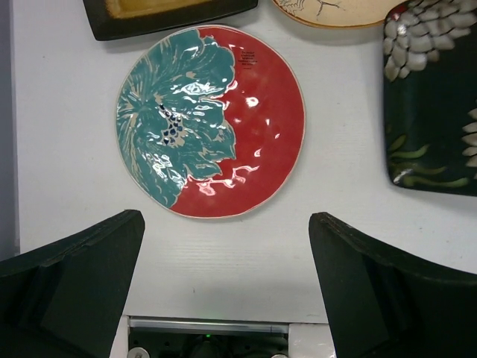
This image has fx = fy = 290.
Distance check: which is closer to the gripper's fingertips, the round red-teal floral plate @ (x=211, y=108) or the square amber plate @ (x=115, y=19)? The round red-teal floral plate.
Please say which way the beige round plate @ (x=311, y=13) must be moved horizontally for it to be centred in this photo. Left.
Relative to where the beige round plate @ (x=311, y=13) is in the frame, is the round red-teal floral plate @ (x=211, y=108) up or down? Down.
